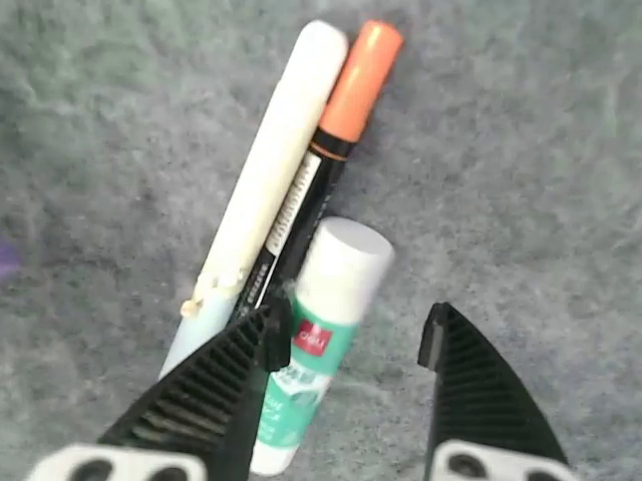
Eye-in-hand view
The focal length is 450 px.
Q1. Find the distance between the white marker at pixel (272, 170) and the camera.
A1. ~10.9 centimeters

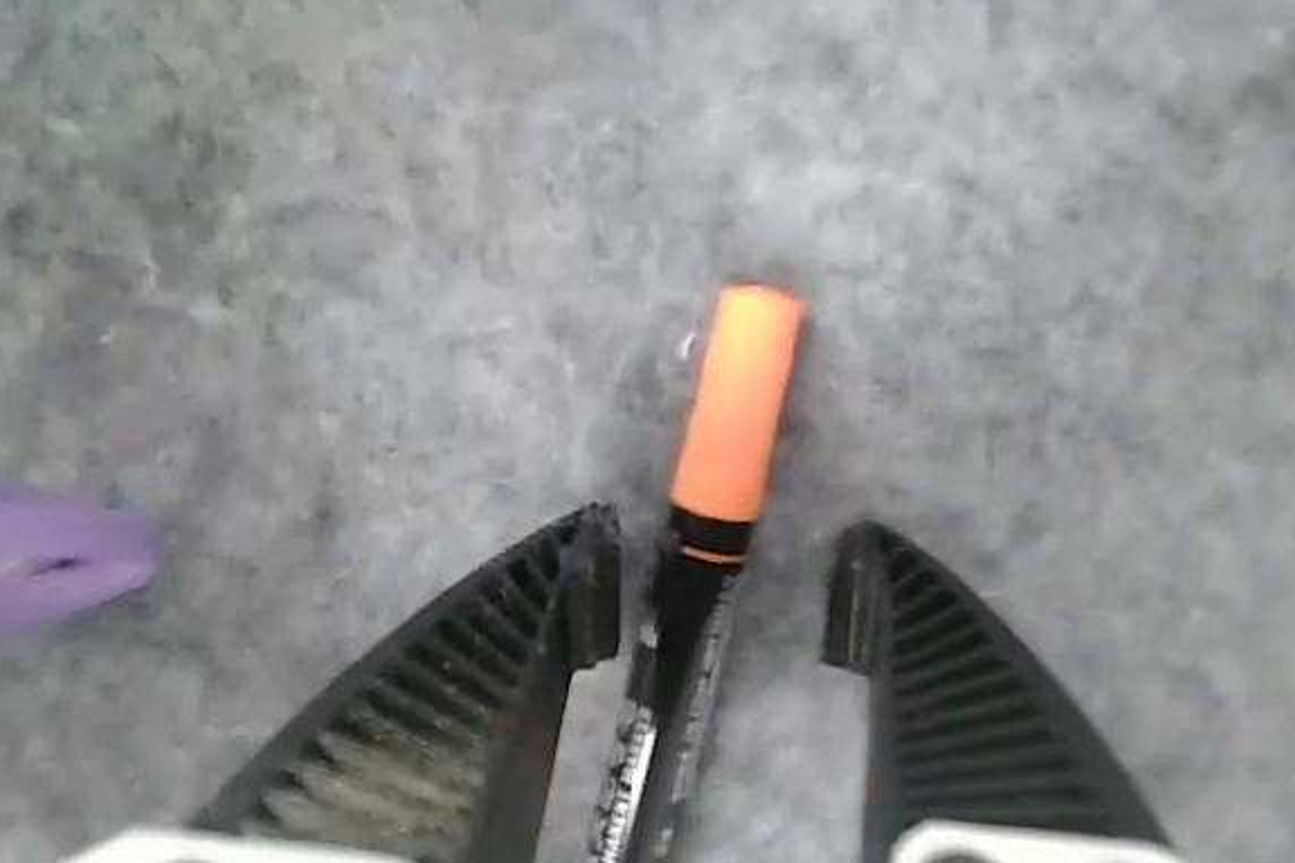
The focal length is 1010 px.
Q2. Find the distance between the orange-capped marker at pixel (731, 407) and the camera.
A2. ~11.4 centimeters

